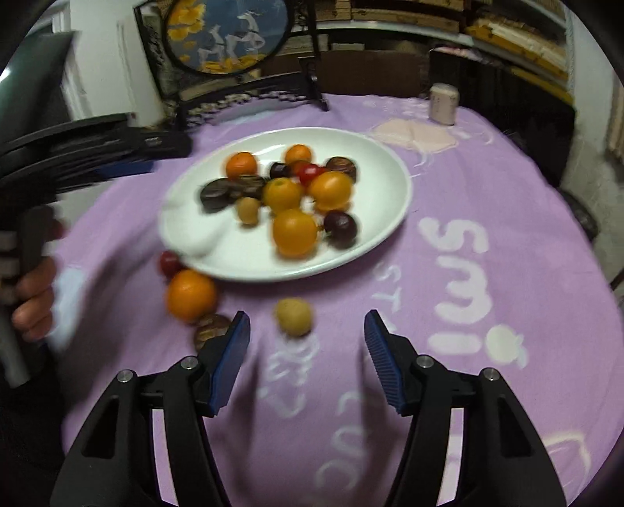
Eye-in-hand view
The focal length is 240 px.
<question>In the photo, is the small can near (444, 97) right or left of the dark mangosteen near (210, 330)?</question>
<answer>right</answer>
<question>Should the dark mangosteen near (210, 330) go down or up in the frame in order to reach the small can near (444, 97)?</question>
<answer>up</answer>
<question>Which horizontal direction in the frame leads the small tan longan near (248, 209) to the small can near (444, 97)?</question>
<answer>right</answer>
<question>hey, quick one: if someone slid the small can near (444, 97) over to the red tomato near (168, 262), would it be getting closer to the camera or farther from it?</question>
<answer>closer</answer>
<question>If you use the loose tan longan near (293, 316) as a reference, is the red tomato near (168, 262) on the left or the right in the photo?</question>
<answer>left</answer>
